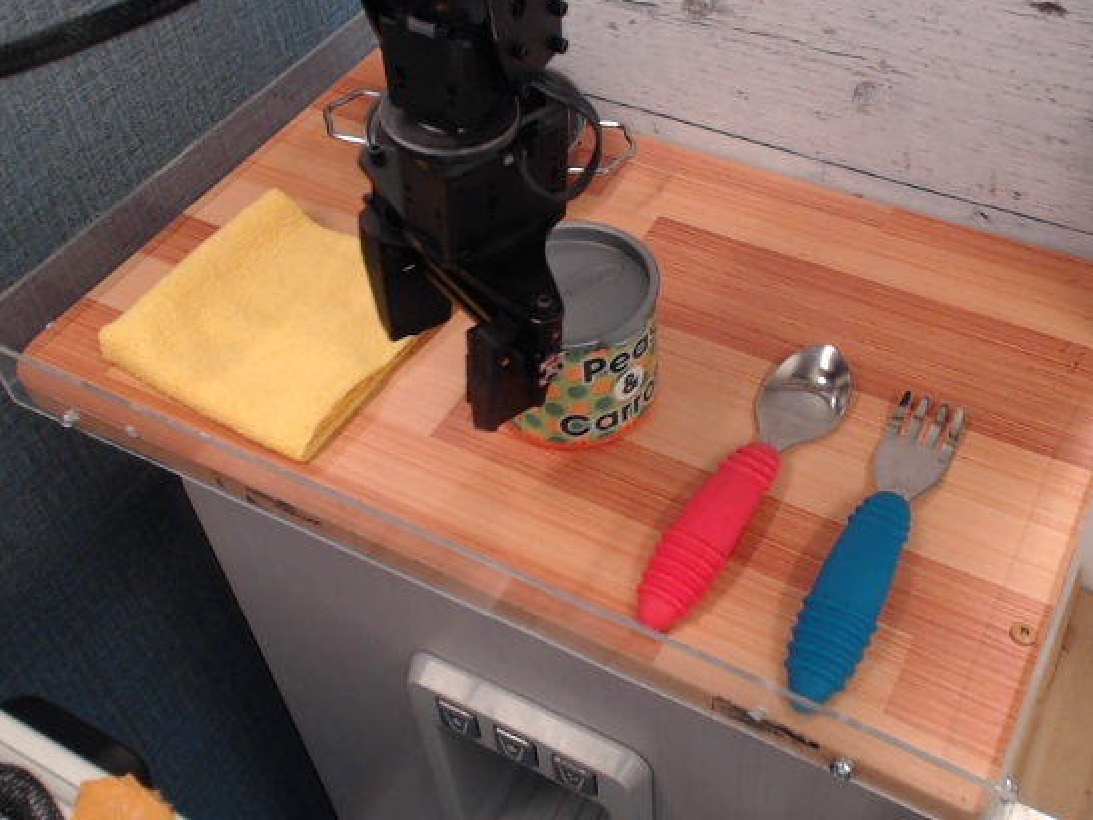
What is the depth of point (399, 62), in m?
0.337
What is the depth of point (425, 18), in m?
0.323
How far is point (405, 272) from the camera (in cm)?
42.7
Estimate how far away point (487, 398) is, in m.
0.390
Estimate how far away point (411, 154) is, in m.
0.362
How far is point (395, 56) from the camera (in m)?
0.336
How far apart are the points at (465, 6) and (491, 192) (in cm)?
6.0
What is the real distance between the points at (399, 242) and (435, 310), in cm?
4.0
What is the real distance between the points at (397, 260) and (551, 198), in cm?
6.5
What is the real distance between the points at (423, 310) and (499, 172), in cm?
9.3
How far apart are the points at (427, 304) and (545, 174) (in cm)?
8.7
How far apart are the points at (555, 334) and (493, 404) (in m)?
0.031
